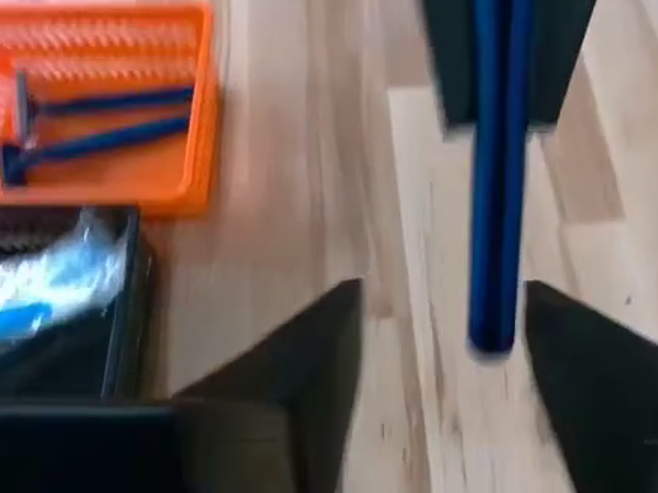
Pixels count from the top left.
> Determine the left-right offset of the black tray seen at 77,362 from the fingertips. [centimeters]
Left: 15.7 centimeters
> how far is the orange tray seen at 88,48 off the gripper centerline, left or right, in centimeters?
Left: 19.6 centimeters
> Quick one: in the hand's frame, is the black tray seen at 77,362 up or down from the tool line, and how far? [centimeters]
Down: 7.6 centimeters
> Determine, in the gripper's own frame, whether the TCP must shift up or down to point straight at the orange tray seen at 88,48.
Up
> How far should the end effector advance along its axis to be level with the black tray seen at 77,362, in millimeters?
86 millimeters
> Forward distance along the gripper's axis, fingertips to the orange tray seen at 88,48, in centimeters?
20.5 centimeters
